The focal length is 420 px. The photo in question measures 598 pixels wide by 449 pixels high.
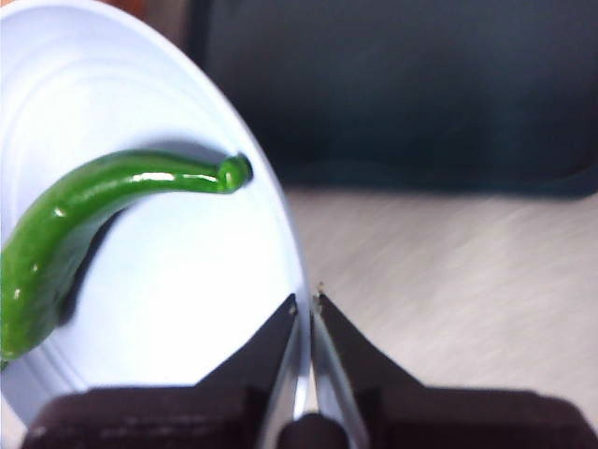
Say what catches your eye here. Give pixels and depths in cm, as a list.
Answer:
- pepper (84,206): 15.5 cm
- plate (186,300): 16.7 cm

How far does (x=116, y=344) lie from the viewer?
18.6 cm

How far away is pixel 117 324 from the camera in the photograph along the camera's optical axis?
18.4 cm

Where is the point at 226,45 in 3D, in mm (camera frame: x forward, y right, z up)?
(292, -55, 123)

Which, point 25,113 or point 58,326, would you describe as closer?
point 25,113

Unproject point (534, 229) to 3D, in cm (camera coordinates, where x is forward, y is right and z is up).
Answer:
(21.3, 11.5, -0.3)

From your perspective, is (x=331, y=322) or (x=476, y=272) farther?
(x=476, y=272)

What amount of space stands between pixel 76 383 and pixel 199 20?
0.804ft

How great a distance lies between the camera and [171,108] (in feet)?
0.475

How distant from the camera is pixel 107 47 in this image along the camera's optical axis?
0.467 feet

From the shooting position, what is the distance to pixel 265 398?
0.074 meters

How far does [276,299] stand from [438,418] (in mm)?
96

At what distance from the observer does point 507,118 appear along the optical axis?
0.217 m

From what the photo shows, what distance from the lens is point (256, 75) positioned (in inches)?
11.08

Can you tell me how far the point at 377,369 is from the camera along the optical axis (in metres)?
0.085

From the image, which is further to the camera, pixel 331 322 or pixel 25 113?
pixel 25 113

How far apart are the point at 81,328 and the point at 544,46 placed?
0.260 m

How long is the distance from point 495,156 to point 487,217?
0.104 ft
